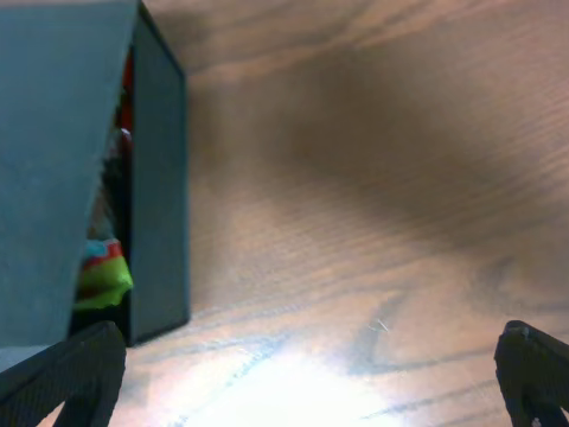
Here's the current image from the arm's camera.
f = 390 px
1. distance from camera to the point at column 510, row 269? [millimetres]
253 mm
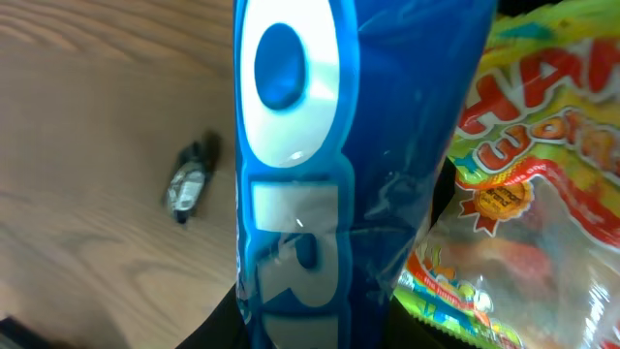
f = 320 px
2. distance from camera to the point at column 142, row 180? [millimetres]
296 mm
